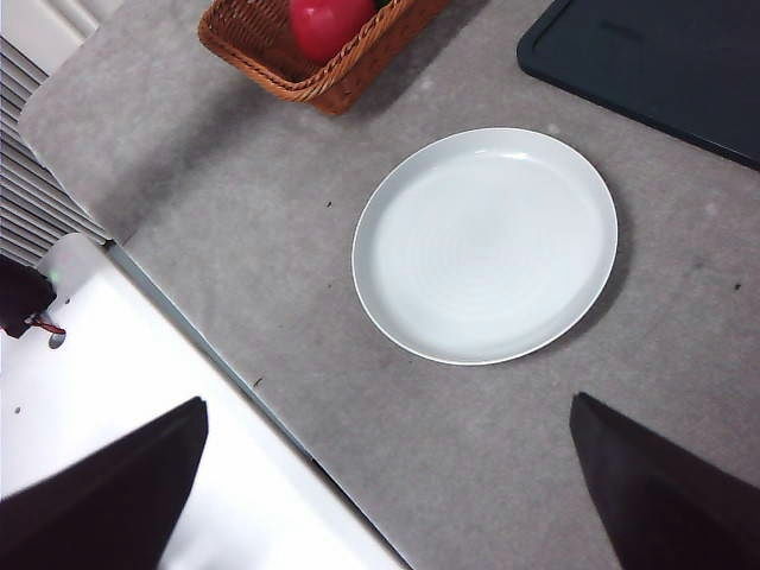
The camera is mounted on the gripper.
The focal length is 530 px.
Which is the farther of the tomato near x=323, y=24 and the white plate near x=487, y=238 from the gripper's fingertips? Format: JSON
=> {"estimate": "tomato"}
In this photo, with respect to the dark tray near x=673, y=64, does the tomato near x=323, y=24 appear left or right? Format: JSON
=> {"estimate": "left"}
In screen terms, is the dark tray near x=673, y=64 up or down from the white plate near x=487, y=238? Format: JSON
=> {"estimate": "up"}
